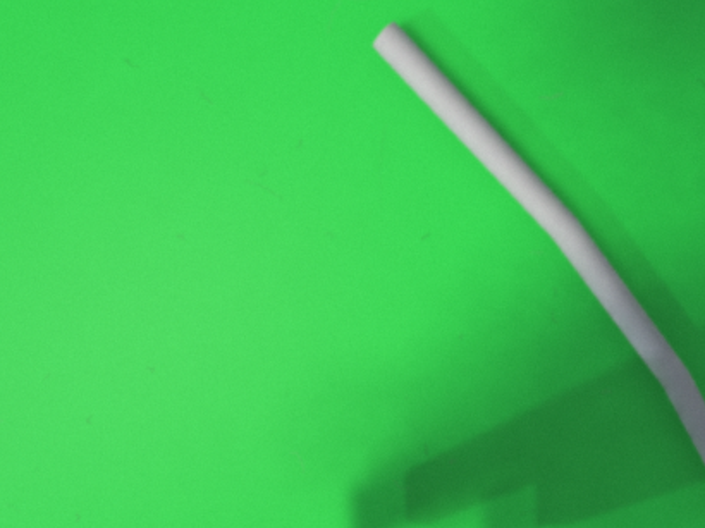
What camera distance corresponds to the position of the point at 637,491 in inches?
4.55

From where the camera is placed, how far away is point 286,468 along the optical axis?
0.123 meters

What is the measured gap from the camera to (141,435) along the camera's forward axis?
12.6 cm

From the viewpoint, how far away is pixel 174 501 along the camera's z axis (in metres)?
0.127

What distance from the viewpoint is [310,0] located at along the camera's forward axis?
0.109 m

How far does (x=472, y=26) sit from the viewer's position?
0.350 feet

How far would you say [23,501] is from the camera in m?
0.131

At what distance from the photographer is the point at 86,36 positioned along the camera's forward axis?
0.115 m
